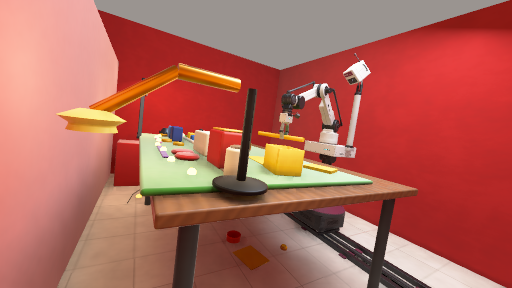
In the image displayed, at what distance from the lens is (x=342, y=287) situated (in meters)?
1.278

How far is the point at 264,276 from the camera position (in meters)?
1.284

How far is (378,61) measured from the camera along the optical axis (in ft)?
7.984

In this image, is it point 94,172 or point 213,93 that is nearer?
point 94,172

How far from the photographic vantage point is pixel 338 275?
4.547 feet

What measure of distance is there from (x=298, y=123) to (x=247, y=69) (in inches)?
55.48

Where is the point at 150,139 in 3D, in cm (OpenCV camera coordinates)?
(-81.0, -3.5, 153.6)

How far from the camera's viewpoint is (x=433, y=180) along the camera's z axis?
1904 mm

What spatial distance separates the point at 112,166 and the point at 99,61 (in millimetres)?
1989

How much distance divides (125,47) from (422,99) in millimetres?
3723

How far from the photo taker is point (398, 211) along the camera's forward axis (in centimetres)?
213.4

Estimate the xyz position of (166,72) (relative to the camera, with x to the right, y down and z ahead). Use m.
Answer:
(-0.217, -0.173, 0.484)

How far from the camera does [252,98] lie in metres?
0.609

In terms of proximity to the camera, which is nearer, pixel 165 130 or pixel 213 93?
pixel 165 130

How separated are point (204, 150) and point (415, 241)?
89.48 inches

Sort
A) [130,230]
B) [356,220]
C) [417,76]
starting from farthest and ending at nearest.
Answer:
[356,220]
[417,76]
[130,230]

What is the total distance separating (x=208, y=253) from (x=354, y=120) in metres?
1.612

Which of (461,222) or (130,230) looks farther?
(461,222)

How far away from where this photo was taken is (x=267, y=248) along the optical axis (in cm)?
159.2

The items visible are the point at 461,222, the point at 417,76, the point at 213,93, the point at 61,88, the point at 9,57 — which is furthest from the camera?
the point at 213,93

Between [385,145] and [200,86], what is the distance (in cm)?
284.7

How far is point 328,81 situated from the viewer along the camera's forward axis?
3063mm

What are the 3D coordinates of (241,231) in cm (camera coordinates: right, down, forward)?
(-13.0, 78.6, 179.7)
